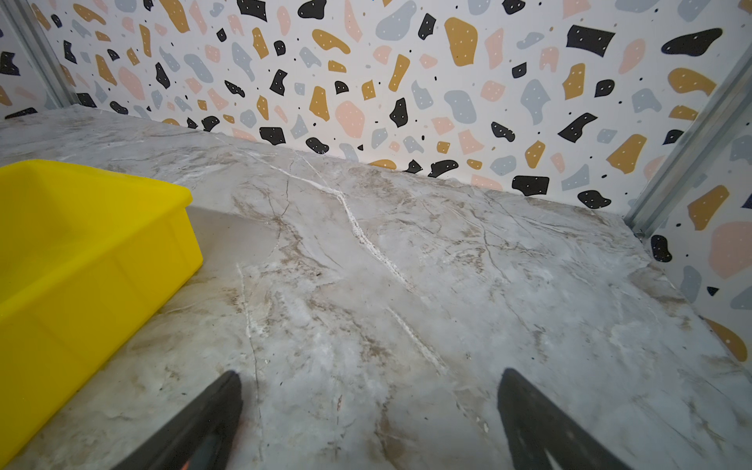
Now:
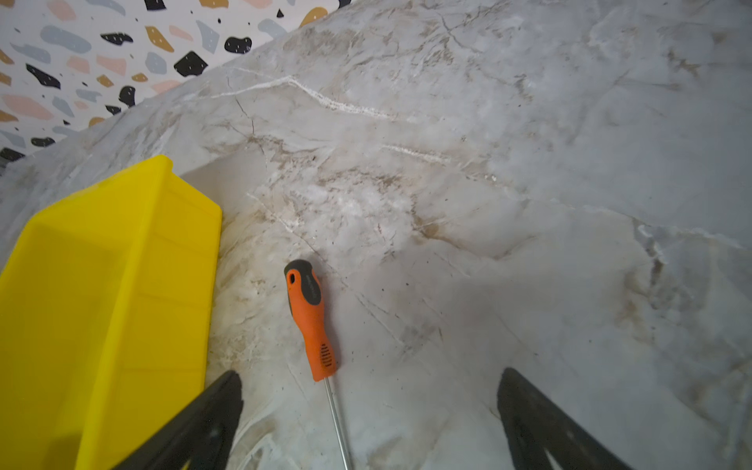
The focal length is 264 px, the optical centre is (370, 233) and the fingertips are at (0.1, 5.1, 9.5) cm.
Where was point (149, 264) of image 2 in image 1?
[78, 284]
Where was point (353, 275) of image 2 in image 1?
[277, 447]
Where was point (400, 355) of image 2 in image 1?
out of view
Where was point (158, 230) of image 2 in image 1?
[121, 254]
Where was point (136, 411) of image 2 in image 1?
out of view
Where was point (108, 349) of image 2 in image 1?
out of view
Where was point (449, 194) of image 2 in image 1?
[431, 413]
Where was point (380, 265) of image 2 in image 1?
[315, 457]
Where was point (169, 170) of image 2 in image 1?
[184, 204]
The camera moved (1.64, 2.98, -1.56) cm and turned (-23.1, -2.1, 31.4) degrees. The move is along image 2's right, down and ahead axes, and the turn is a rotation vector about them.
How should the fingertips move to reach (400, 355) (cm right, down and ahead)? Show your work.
Same point in image 1: out of view, so can't triangulate
Estimated depth ≈ 18.0 cm
Right of the camera ≈ 2.0 cm
Down from the camera ≈ 7.8 cm
Offset = (right, down, depth) − fingertips = (2.0, 7.8, 18.0) − (0.1, 5.1, 9.5) = (1.9, 2.7, 8.5) cm
Would the fingertips close on that exact spot? no
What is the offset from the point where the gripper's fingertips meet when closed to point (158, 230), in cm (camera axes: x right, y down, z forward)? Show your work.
Same point in image 1: (121, 254)
Lens distortion: small
With the camera's turn undone = (121, 254) rotated by (23.1, 2.1, -31.4) degrees = (166, 270)
Shift in y = 270 − 230 = 40 px
Pixels from centre = 270 − 233 = 37 px
Depth = (focal length × move down − pixels from centre × move ahead) ÷ shift = (264 × 2.98 − 37 × (-1.56)) ÷ 40 = (786.72 − (-57.72)) ÷ 40 = 844.44 ÷ 40 = 21.1 cm
Right of the camera = (x − centre x) × depth ÷ focal length = (158 − 370) × 21.1 ÷ 264 = -16.9 cm
Down from the camera = (y − centre y) × depth ÷ focal length = (230 − 233) × 21.1 ÷ 264 = -0.2 cm
Offset = (right, down, depth) − fingertips = (-16.9, -0.2, 21.1) − (0.1, 5.1, 9.5) = (-17.0, -5.3, 11.6) cm
Would the fingertips close on that exact spot? no
